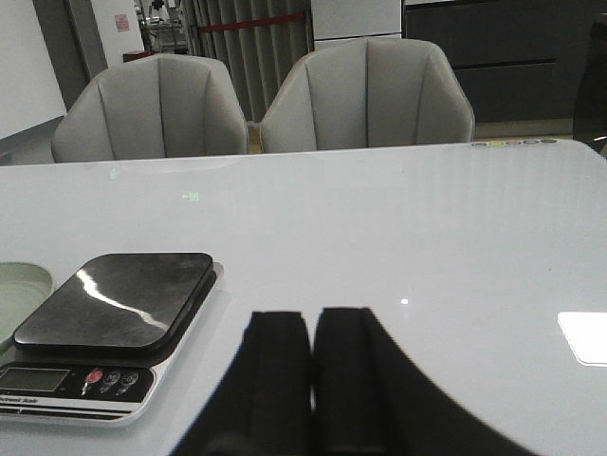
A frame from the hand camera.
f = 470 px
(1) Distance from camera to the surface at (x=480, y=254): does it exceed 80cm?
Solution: no
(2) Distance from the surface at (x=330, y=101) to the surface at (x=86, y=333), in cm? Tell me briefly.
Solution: Looks like 85.9cm.
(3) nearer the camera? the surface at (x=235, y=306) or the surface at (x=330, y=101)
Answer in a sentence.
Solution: The surface at (x=235, y=306) is closer to the camera.
